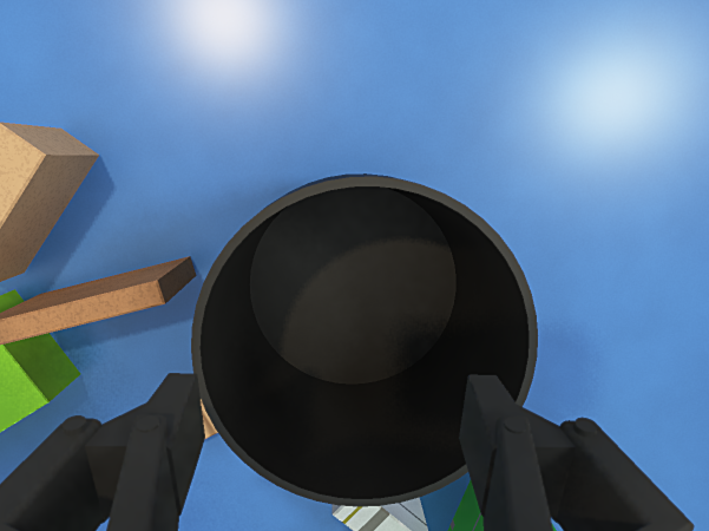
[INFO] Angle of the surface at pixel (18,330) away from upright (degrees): 90
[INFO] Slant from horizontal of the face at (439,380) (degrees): 87
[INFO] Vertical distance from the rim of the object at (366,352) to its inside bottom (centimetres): 8.9
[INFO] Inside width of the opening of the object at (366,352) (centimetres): 10.2
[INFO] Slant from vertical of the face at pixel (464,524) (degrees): 0
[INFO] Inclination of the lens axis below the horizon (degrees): 79
